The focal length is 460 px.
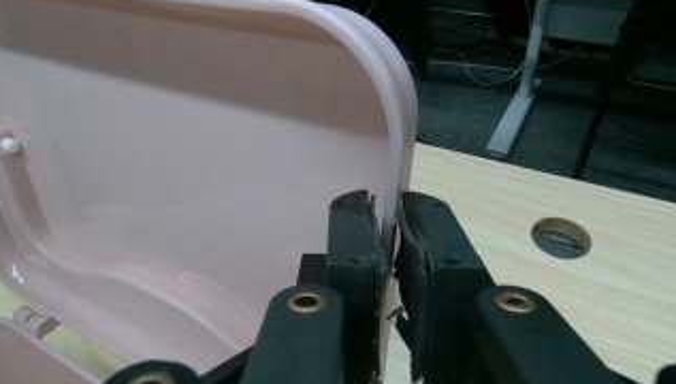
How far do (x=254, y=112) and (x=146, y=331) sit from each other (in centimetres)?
12.4

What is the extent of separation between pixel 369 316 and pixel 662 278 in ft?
1.275

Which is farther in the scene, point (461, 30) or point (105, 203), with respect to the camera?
point (461, 30)

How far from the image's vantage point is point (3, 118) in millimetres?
211

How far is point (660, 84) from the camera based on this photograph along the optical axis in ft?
3.271

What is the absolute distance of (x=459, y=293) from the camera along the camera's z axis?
7.5 centimetres

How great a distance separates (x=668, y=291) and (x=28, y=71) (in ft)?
1.449

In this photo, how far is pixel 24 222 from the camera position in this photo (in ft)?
0.745

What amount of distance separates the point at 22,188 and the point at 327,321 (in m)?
0.218

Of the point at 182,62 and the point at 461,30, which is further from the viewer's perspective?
the point at 461,30

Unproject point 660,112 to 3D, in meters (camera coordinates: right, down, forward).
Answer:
(1.111, -0.276, 1.576)

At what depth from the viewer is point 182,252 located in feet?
0.656

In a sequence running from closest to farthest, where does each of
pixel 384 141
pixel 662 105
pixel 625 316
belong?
pixel 384 141, pixel 625 316, pixel 662 105

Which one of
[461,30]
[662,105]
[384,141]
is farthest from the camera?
[461,30]

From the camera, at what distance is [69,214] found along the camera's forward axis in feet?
0.741

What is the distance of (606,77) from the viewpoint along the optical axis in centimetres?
108.6

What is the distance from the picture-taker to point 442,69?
6.320 feet

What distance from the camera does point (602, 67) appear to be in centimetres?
182.0

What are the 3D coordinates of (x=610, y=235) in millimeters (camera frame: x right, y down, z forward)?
(240, 38, 401)

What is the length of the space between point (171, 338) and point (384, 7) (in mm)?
1882

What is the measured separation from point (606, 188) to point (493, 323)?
0.450 metres

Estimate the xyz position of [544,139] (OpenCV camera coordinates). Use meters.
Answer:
(0.685, -0.173, 1.521)

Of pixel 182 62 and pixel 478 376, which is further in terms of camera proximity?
pixel 182 62
